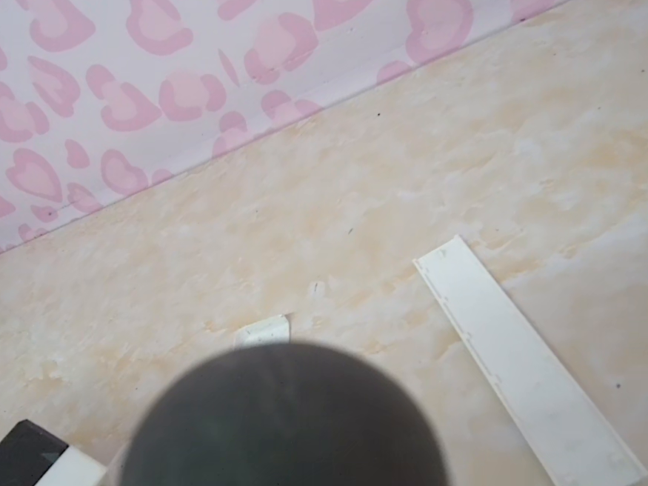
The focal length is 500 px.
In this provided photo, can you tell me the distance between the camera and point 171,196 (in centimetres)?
52.3

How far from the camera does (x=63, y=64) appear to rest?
1.723 ft

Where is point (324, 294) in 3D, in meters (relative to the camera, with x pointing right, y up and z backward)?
(-0.001, -0.033, -0.323)

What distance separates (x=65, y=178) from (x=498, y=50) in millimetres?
505

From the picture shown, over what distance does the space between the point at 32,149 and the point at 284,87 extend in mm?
326

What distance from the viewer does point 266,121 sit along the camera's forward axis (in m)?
0.549

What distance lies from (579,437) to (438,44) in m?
0.372

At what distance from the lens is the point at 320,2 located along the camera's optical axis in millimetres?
475

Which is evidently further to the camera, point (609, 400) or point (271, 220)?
point (271, 220)

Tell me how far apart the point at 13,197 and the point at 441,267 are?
60.3 cm

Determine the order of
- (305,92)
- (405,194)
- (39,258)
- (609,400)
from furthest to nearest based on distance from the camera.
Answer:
(39,258) > (305,92) > (405,194) > (609,400)

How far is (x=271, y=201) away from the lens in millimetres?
426

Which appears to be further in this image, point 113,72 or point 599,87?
point 113,72

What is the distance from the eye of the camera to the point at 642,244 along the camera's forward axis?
0.834 ft

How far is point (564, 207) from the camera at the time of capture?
29.0cm

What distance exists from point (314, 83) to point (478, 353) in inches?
13.66

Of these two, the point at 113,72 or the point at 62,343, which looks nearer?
the point at 62,343

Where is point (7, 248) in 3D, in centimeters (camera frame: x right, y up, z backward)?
(-47.9, -0.8, -70.9)

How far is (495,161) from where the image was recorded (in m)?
0.339

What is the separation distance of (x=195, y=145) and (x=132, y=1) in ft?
0.473

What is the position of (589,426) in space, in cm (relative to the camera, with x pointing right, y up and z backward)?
(10.5, -7.0, -20.4)

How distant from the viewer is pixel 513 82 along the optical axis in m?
0.387

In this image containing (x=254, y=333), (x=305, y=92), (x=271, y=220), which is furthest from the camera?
(x=305, y=92)
